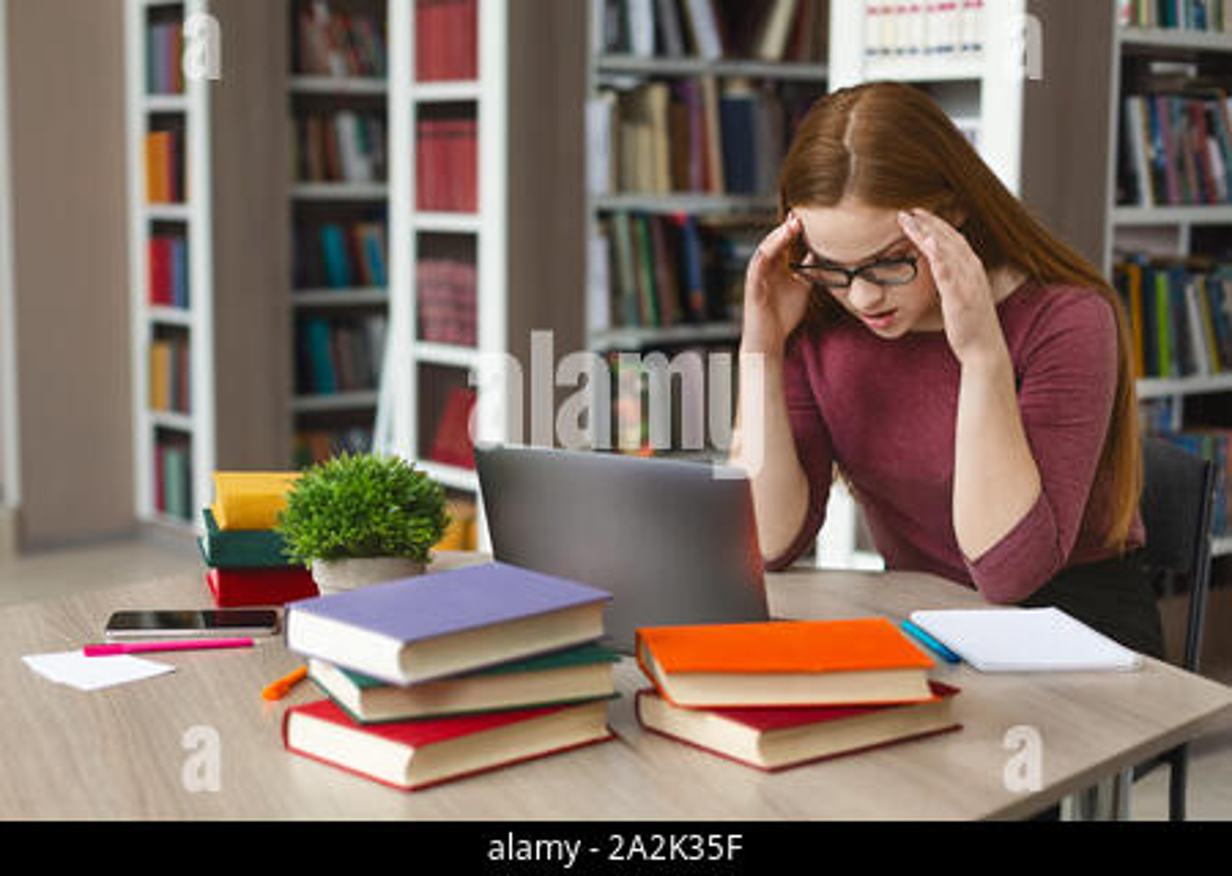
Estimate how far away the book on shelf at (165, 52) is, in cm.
508.8
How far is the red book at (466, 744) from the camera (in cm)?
121.6
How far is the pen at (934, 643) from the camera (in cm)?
155.5
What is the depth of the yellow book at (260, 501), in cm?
167.5
